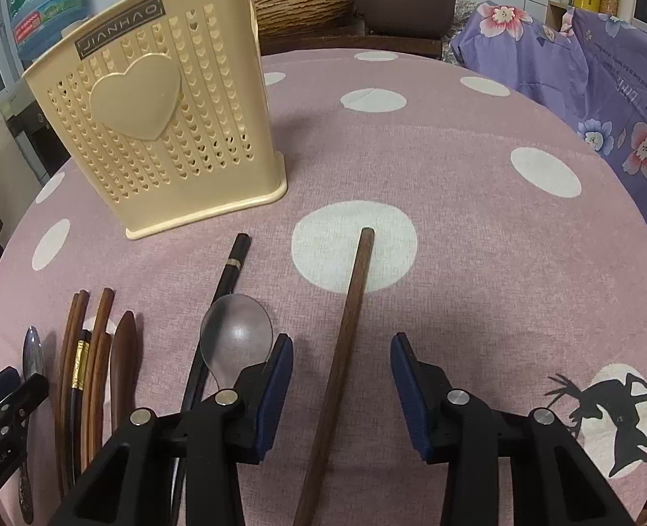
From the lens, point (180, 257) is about 6.9 inches away.
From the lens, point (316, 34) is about 22.0 inches away.
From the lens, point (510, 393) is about 4.1 inches away.
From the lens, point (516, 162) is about 7.8 inches away.
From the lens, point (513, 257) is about 5.8 inches away.
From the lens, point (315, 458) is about 4.0 inches away.
